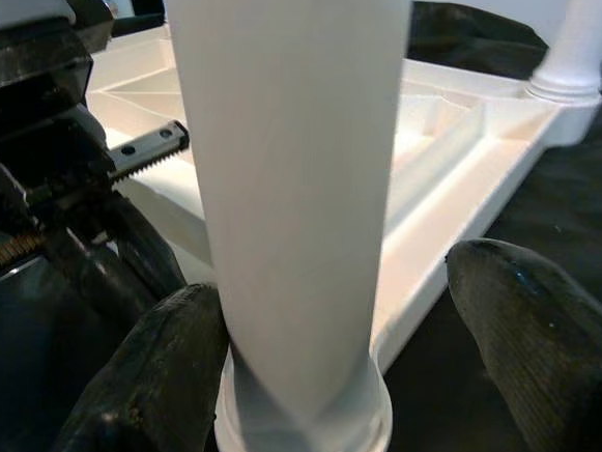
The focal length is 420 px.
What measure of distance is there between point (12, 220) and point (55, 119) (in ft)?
0.128

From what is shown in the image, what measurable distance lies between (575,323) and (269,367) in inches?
2.08

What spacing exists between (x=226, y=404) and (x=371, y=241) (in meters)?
0.052

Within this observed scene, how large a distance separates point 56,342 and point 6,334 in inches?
1.01

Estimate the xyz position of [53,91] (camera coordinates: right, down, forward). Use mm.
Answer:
(-76, -41, 129)

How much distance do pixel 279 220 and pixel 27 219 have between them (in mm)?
121

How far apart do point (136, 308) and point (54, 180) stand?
5.1 centimetres

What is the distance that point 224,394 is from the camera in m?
0.093

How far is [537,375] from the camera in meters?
0.064

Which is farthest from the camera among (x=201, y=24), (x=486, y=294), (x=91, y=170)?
(x=91, y=170)

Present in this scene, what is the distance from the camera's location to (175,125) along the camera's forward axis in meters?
0.185

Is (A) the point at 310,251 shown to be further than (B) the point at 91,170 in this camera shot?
No

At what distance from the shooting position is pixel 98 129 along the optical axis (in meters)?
0.167

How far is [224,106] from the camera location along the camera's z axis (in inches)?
2.40

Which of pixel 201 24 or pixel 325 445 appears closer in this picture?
pixel 201 24

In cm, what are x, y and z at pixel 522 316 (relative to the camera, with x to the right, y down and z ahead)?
(3.7, 1.5, 6.9)

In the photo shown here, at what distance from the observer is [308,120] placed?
6.1cm

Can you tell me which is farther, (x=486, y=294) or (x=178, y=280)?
(x=178, y=280)

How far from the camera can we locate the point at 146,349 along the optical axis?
6.7 centimetres

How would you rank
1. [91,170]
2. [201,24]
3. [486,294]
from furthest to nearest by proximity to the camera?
[91,170], [486,294], [201,24]

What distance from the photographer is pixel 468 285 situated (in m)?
0.087

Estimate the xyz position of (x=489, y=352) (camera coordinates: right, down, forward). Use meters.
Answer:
(0.036, 0.024, 0.079)

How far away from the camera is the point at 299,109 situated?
0.199ft
